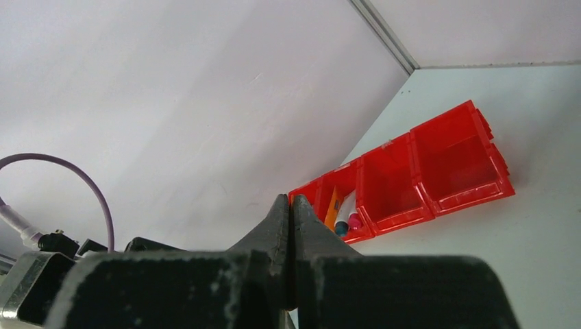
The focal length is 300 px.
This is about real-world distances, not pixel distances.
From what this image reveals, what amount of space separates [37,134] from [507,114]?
0.96 metres

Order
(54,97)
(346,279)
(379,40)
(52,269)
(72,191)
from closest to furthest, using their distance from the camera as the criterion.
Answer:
(346,279) → (52,269) → (54,97) → (72,191) → (379,40)

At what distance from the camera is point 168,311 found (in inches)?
1.22

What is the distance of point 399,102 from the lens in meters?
0.82

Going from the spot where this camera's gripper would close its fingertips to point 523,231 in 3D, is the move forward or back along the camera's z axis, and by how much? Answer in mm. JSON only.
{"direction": "forward", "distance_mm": 263}

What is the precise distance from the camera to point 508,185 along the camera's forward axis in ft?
1.39

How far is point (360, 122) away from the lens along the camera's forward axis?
88.4cm

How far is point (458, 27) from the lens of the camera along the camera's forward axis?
24.57 inches

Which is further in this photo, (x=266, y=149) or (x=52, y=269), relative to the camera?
(x=266, y=149)

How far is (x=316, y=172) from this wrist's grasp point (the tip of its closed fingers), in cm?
74.0

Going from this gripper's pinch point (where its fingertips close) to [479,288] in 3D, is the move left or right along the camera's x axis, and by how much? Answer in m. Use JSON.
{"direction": "right", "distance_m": 0.021}

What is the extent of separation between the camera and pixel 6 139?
62.2 cm

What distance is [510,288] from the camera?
1.266 feet

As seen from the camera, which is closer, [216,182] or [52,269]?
[52,269]

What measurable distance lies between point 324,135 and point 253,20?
35.7cm

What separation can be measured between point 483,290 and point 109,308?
1.61 inches

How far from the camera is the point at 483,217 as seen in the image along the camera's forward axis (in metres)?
0.47

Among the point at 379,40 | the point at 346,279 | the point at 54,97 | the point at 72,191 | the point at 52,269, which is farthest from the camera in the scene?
the point at 379,40

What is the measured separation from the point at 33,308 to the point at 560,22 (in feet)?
2.43

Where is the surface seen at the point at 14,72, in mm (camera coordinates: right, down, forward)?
(-568, -189, 597)

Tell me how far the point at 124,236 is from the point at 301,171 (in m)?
0.50

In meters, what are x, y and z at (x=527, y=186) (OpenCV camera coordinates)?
(0.356, 0.032, 0.442)

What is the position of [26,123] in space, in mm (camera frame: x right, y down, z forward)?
(-572, -92, 626)

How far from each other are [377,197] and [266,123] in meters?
0.36

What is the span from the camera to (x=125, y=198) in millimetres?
732

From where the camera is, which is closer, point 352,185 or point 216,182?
point 352,185

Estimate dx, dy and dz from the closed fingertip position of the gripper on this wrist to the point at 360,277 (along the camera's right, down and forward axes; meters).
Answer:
(0.008, -0.004, -0.116)
